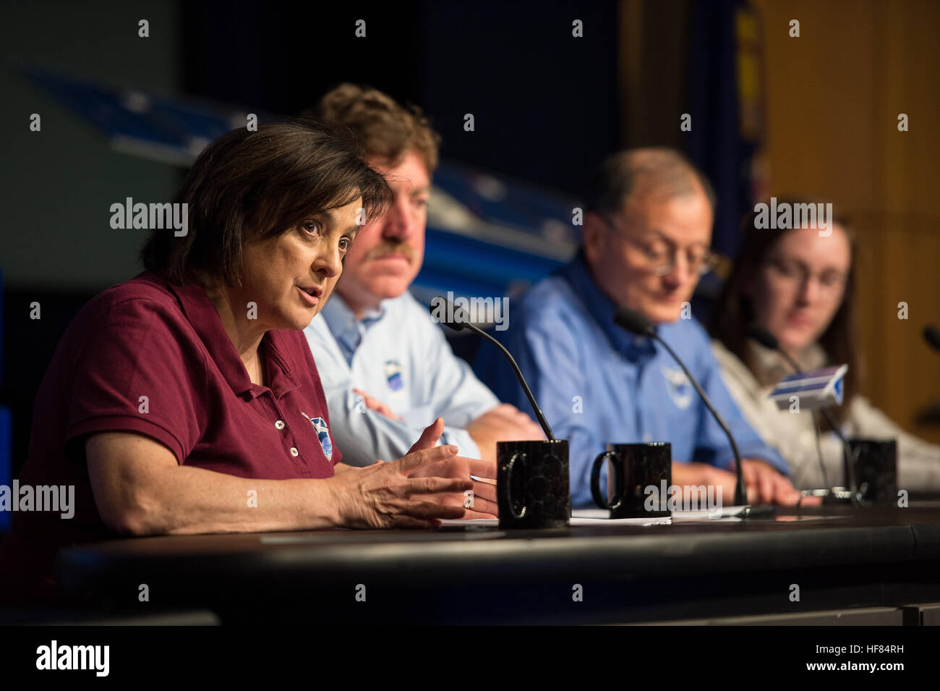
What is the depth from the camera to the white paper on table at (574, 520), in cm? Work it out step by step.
Edges: (442, 520), (672, 519)
Physical size across the line of sight ≈ 26.0 cm
Size in the image = sqrt((672 - 442)^2 + (520 - 519)^2) = 230 px
Focal length ≈ 3690 px
Distance from the camera = focal length * physical size / size in the image = 3690 * 26.0 / 230 = 417.1 cm
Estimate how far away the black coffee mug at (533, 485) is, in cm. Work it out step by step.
Edges: (533, 441), (533, 529)
Physical size across the line of sight ≈ 9.7 cm
Size in the image = 529 - 441 = 88 px
Distance from the camera = focal length * physical size / size in the image = 3690 * 9.7 / 88 = 406.7 cm
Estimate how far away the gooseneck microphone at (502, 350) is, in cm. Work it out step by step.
Edges: (431, 300), (556, 439)
Physical size across the line of sight ≈ 21.3 cm
Size in the image = sqrt((556 - 431)^2 + (439 - 300)^2) = 187 px
Distance from the camera = focal length * physical size / size in the image = 3690 * 21.3 / 187 = 420.3 cm
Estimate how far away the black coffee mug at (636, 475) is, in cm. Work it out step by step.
Edges: (590, 480), (671, 480)
Physical size across the line of sight ≈ 9.3 cm
Size in the image = 671 - 590 = 81 px
Distance from the camera = focal length * physical size / size in the image = 3690 * 9.3 / 81 = 423.7 cm
